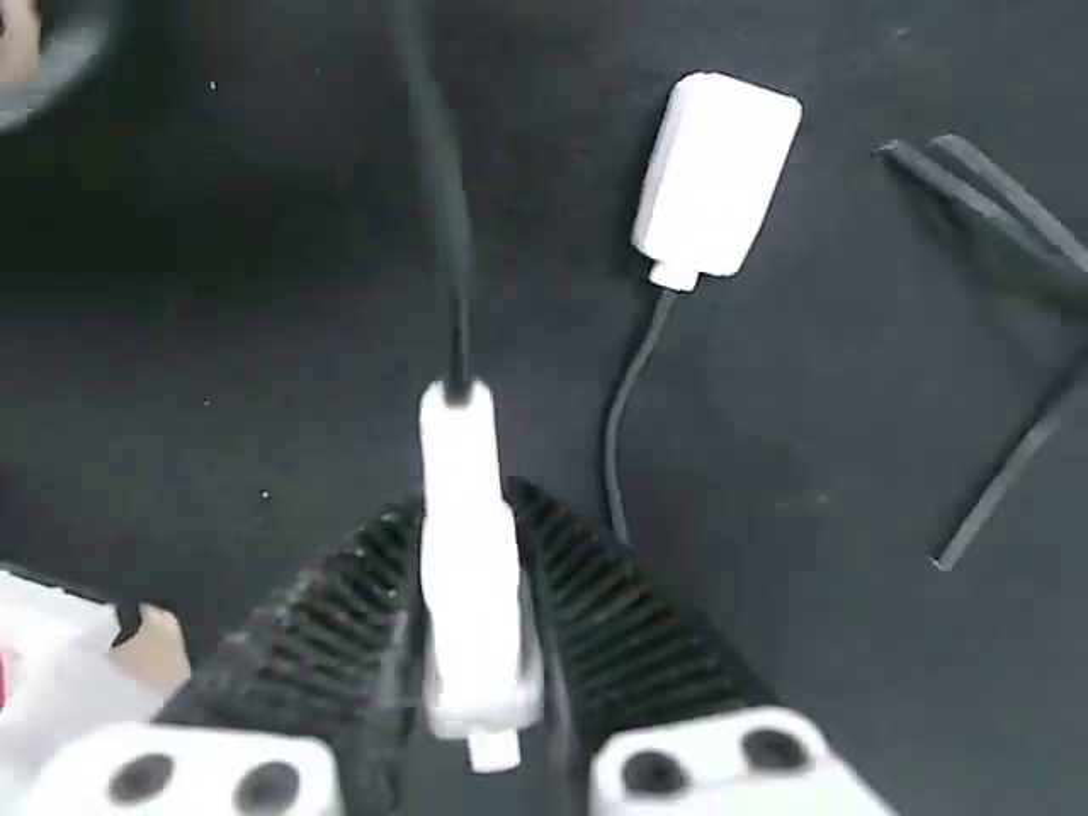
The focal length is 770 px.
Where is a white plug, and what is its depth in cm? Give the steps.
Position in the image: (726, 135)
Edges: (674, 290), (743, 82)
Size in the image = sqrt((743 - 674)^2 + (290 - 82)^2) = 219 px
Actual size ≈ 5.8 cm
Distance from the camera = focal length * actual size / size in the image = 770 * 5.8 / 219 = 20.4 cm
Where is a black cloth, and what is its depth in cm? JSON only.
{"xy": [221, 340], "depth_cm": 22.2}
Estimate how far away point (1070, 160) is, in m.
0.251
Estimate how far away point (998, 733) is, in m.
0.320
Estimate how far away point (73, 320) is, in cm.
21.4
